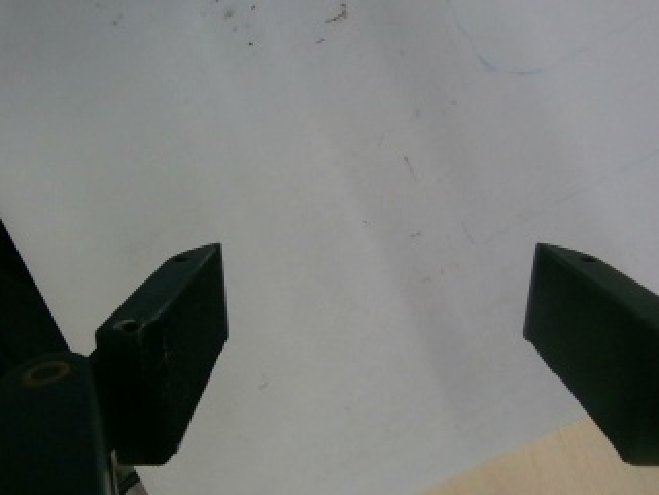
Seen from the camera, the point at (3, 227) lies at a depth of 0.286 m.
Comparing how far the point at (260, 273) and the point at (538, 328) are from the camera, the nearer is the point at (538, 328).
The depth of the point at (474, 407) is 0.264 m.
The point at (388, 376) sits 0.266 m from the camera.
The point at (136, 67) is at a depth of 0.265 m.
